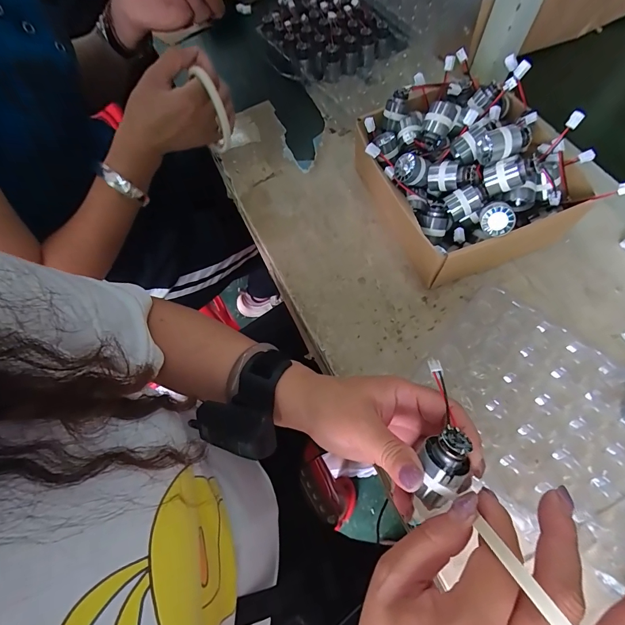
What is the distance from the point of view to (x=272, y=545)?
0.358 metres

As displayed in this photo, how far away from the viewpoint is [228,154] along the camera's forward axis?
48.5 cm

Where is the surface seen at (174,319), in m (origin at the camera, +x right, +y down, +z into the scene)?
(-0.136, 0.007, 0.342)

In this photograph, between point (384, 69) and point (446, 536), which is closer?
point (446, 536)

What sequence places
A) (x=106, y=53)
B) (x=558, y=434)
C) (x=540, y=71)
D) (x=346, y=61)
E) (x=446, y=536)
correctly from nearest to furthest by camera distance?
(x=446, y=536), (x=558, y=434), (x=106, y=53), (x=346, y=61), (x=540, y=71)

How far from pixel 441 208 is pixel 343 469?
2.080 feet

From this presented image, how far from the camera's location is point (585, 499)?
303mm

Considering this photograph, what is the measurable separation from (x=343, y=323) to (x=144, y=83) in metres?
0.338

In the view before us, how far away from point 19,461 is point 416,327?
0.336 m

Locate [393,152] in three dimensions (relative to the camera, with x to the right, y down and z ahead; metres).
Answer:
(0.093, -0.184, 0.397)

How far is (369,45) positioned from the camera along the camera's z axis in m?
0.538

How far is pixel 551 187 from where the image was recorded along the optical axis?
13.99 inches

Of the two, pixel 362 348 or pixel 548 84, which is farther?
pixel 548 84

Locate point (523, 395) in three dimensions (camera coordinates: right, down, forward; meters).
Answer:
(0.206, 0.081, 0.337)

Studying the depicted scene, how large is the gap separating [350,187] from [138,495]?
0.405m

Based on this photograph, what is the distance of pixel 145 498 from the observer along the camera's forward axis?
204 millimetres

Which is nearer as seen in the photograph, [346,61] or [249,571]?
[249,571]

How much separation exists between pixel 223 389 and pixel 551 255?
0.395m

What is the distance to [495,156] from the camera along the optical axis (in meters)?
0.324

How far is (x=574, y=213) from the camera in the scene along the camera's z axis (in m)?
0.347

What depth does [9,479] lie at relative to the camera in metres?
0.155

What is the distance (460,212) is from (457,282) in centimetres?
8.1

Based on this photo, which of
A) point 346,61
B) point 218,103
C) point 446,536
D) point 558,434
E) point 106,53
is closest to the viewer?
point 446,536
